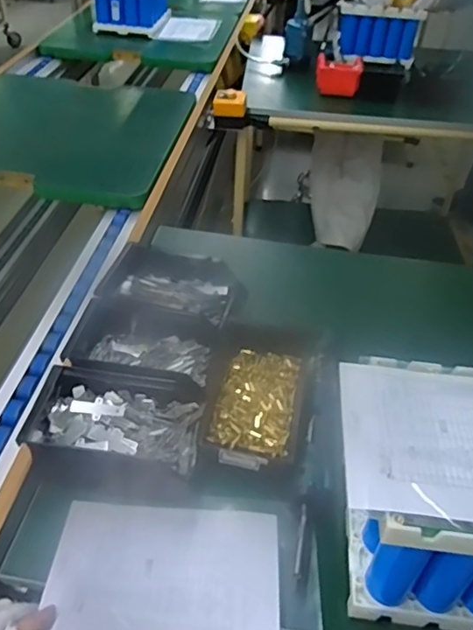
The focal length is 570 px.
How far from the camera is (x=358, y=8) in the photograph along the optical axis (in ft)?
5.013

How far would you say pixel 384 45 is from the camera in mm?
1576

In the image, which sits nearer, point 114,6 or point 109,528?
point 109,528

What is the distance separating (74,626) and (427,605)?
1.001ft

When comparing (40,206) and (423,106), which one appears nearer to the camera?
(423,106)

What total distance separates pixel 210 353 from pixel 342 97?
973 mm

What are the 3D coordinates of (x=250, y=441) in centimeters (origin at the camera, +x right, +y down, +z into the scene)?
(1.5, 13.5, 61.3)

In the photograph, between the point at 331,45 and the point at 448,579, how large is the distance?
1493mm

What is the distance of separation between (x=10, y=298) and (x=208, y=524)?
969 millimetres

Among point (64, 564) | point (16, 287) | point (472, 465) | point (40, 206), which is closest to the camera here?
point (472, 465)

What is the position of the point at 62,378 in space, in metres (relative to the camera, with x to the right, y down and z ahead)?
(-0.191, 0.070, 0.625)

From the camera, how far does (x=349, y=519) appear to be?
569 mm

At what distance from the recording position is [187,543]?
1.862ft

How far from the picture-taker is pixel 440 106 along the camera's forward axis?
55.89 inches

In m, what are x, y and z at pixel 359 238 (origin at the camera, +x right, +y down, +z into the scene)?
(0.379, -0.236, 1.746)

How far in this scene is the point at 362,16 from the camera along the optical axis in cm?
154.0

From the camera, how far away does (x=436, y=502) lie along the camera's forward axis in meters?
0.438

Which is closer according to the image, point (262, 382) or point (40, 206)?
point (262, 382)

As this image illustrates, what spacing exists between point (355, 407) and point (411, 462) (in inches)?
2.60

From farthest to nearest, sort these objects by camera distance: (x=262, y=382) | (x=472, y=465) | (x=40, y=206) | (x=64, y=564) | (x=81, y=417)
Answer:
1. (x=40, y=206)
2. (x=262, y=382)
3. (x=81, y=417)
4. (x=64, y=564)
5. (x=472, y=465)

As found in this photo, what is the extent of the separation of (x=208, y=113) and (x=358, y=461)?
103.6cm

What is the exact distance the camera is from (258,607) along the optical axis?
525 millimetres

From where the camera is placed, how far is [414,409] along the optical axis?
500 mm
